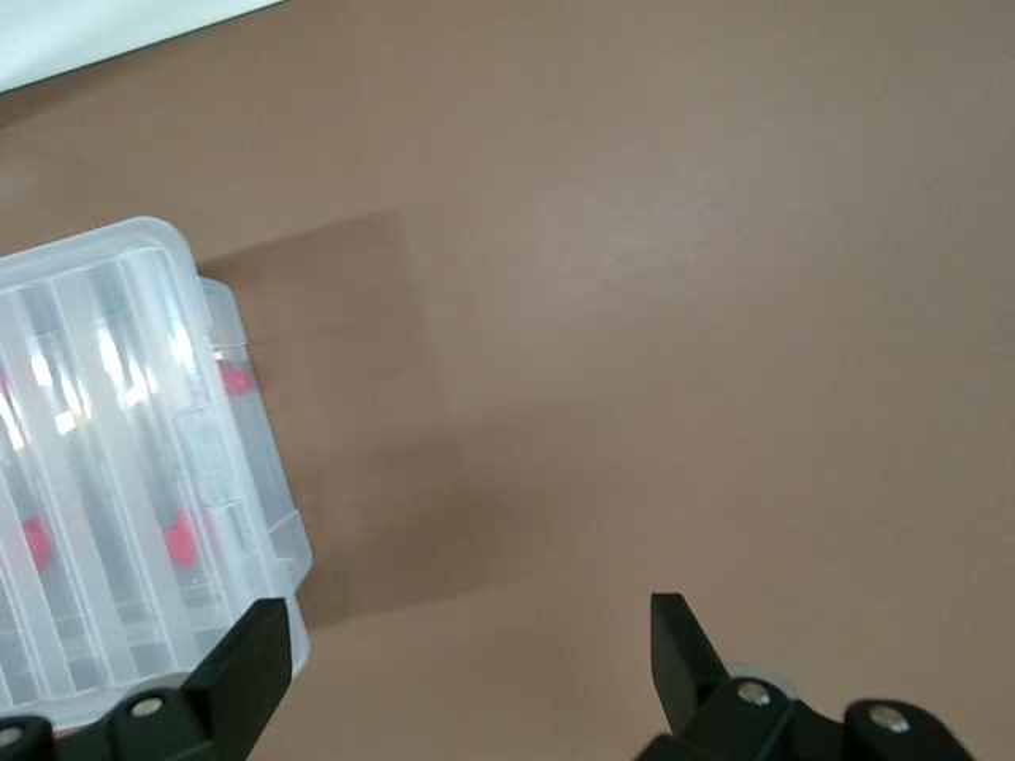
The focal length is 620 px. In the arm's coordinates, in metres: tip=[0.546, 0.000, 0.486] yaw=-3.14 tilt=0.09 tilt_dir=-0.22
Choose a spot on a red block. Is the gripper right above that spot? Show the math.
Red block: pixel (186, 539)
Spot straight below the gripper: (539, 396)
Gap right in the image ≈ -0.281 m
Gap up in the image ≈ -0.097 m
Image right, in the arm's axes = (cos(yaw), sin(yaw)) = (cos(-3.14), sin(-3.14)) = (-1.000, -0.002)
Image up, in the arm's axes = (-sin(yaw), cos(yaw)) = (0.002, -1.000)
Move = gap right × image right + gap up × image up = -0.281 × (-1.000, -0.002) + (-0.097) × (0.002, -1.000) = (0.281, 0.098) m
Target = tip + move = (0.546, 0.000) + (0.281, 0.098) = (0.827, 0.098) m
Distance to move = √(0.281² + 0.098²) = 0.298 m
Lined up (within 0.02 m)? 0.298 ≥ 0.02, so no
